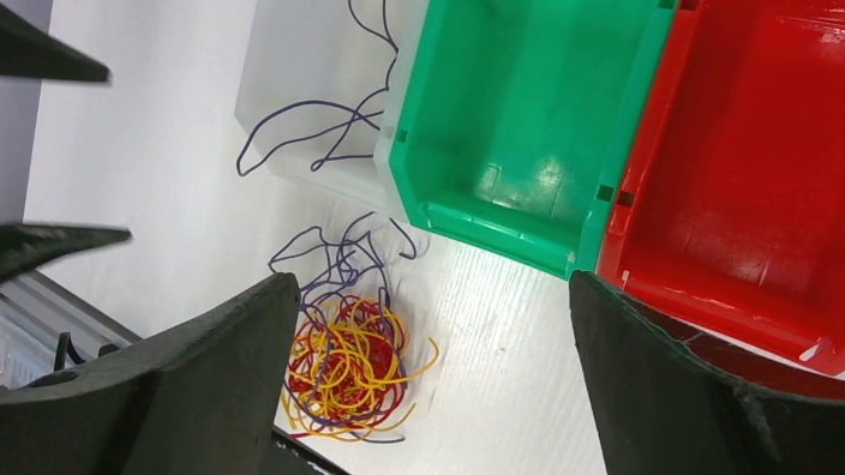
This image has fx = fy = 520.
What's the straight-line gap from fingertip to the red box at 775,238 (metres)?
0.229 metres.

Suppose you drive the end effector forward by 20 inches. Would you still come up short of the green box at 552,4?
No.

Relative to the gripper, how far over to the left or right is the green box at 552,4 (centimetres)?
Right: 7.5 centimetres.

